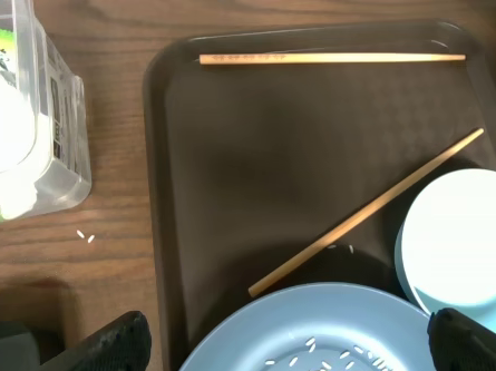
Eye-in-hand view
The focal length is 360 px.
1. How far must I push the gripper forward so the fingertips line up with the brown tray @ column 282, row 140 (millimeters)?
218 mm
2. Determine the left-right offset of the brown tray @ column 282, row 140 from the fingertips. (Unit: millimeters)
left by 7 mm
